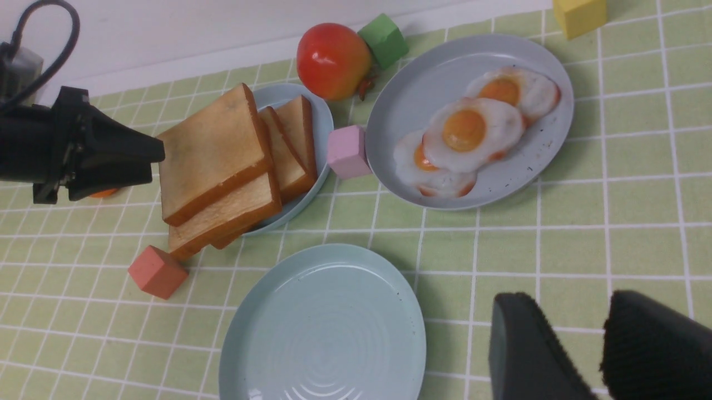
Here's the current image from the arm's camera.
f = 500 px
1. How far into the scene is the spot at (382, 93), counting from the camera in centimeters?
Roughly 49.6 cm.
2. How far into the scene is the spot at (434, 189), counting from the camera in centimeters?
Roughly 43.8 cm.
3. How far into the scene is the spot at (196, 132), counting from the camera in centimeters?
Roughly 51.6 cm.
4. How far into the scene is the spot at (262, 266), counting from the camera in centimeters?
Roughly 49.0 cm.
5. How far into the scene is the spot at (127, 356), counting from the camera in centimeters?
Roughly 50.8 cm.
6. How far into the scene is the spot at (689, 214), counting from the camera in centimeters?
Roughly 35.4 cm.
